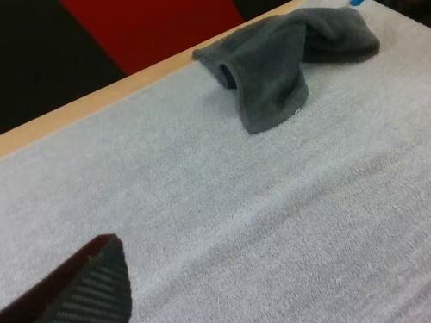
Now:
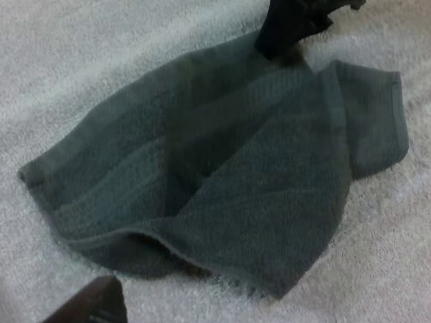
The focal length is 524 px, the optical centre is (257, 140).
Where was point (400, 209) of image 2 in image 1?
out of view
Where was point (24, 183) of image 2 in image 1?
out of view
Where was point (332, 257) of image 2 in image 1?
out of view
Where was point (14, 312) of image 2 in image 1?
out of view
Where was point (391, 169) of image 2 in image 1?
out of view
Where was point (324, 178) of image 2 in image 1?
out of view
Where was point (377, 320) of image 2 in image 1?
out of view
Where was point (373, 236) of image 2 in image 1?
out of view
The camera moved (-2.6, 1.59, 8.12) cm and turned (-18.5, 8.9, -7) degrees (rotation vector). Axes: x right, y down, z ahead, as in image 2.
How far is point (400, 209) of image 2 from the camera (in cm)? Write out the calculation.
Match in image 1: out of view, so can't triangulate
Depth by eye ≈ 40.2 cm
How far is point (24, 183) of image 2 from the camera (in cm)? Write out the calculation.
Match in image 1: out of view, so can't triangulate
Depth by eye ≈ 36.4 cm
